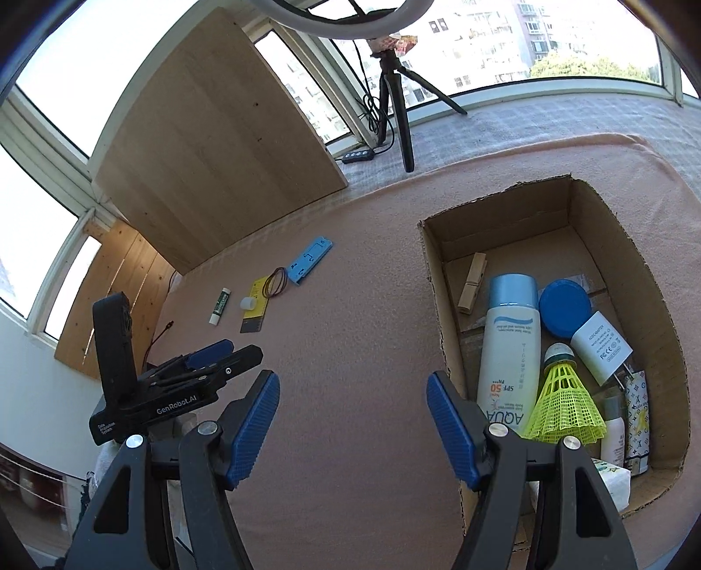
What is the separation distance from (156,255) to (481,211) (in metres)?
0.862

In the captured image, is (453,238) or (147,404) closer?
(147,404)

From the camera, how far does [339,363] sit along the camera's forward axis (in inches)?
10.98

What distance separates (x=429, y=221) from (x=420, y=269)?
6.9 centimetres

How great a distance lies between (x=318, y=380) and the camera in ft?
0.925

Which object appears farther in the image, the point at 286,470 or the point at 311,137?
the point at 311,137

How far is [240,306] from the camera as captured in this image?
40.6 cm

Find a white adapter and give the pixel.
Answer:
(600,351)

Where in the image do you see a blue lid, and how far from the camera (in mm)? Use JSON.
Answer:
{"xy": [565, 307], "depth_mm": 167}

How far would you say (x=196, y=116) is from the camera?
1.066 ft

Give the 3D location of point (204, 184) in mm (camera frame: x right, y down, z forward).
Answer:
(-292, -237, 439)

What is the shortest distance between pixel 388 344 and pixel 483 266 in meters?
0.117

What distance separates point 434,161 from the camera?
356 millimetres

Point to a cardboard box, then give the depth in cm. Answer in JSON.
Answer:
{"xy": [433, 272], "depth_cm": 20.6}

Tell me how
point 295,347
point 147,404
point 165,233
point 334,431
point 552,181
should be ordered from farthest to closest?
point 165,233
point 295,347
point 334,431
point 552,181
point 147,404

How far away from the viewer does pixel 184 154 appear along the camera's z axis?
15.09 inches

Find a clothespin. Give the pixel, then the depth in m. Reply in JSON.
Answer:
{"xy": [472, 283], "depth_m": 0.221}

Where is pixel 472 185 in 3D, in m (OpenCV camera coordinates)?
(0.152, -0.150, 0.295)

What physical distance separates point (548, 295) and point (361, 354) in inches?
7.36

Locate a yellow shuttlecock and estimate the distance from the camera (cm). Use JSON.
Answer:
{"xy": [563, 401], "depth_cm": 12.0}

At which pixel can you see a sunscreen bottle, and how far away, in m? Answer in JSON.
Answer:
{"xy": [511, 347], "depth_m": 0.167}

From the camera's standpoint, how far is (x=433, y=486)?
0.176m

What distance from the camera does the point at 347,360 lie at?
0.276m
